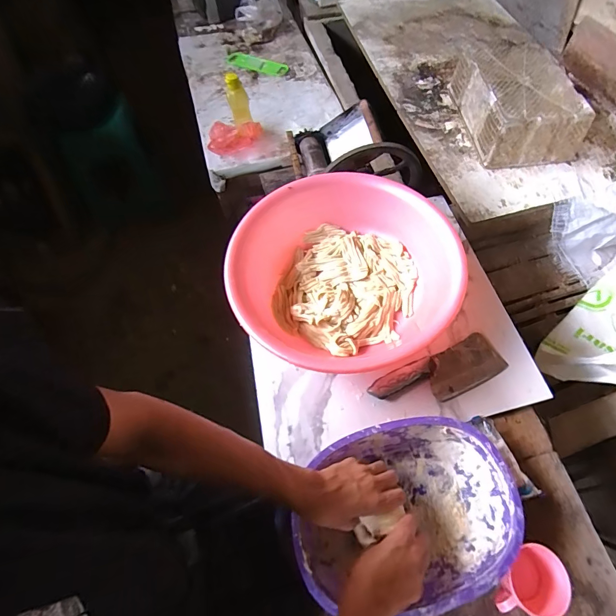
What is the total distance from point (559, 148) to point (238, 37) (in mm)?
1464

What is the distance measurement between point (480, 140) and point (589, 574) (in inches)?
46.94

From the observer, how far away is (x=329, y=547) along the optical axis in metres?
0.582

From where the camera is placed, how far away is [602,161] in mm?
1157

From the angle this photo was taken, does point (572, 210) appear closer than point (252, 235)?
No

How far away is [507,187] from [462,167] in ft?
0.526

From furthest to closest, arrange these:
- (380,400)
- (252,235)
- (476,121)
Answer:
(476,121)
(252,235)
(380,400)

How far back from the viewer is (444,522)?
1.876 ft

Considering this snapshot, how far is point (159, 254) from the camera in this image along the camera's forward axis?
1830 mm

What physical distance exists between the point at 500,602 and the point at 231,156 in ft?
4.310

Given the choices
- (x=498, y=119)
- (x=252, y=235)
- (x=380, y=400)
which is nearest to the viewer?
(x=380, y=400)

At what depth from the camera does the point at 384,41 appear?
1.582 meters

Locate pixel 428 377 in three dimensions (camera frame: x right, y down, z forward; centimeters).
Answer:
(21.3, 11.9, 65.5)

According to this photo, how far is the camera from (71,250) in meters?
1.833

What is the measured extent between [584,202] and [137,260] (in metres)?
1.844

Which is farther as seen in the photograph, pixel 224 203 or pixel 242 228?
pixel 224 203

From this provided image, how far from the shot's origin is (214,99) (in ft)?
4.637

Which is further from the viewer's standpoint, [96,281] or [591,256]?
[96,281]

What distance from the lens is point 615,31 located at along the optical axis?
1210 millimetres

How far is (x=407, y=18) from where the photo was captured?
155.8cm

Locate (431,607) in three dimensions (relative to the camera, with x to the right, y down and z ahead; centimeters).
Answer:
(15.3, 36.2, 48.4)

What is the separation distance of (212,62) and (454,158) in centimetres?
113.5

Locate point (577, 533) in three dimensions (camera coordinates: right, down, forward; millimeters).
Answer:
(401, 332, 555)
